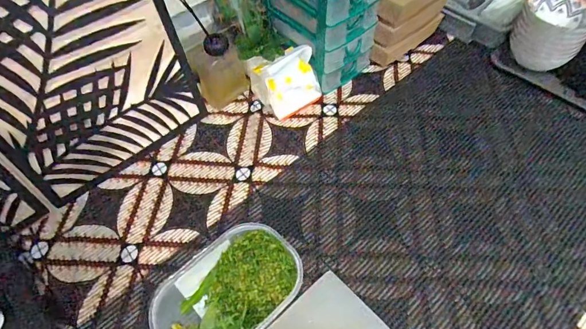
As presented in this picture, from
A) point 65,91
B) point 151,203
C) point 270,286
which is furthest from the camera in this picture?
point 151,203

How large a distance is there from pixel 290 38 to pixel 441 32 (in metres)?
0.360

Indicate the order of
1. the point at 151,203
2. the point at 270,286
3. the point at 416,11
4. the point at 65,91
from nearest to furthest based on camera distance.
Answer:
the point at 270,286, the point at 65,91, the point at 151,203, the point at 416,11

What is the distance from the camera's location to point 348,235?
57.5cm

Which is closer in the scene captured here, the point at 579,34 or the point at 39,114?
the point at 39,114

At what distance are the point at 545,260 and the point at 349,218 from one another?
0.278 m

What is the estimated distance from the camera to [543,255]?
543mm

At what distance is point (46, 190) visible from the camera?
60.5 cm

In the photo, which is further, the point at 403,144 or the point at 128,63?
the point at 403,144

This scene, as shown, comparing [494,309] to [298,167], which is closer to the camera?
[494,309]

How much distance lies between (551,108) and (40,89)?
842 millimetres

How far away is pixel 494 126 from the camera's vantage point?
697 mm

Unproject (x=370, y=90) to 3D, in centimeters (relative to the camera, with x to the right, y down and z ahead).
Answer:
(15.3, -14.6, 76.2)

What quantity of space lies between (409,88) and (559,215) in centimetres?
34.1

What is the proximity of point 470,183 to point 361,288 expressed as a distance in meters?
0.259

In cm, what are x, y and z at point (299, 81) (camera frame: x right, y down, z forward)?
(1.1, -15.4, 71.2)

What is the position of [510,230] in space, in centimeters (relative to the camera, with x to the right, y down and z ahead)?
(32.3, 9.7, 56.8)

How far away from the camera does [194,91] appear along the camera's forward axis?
708 millimetres

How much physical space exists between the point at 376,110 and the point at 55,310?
0.607 meters

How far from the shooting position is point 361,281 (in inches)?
20.85

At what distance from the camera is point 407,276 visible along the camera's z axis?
53.4 centimetres

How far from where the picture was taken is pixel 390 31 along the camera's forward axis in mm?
738

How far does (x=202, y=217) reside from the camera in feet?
1.989
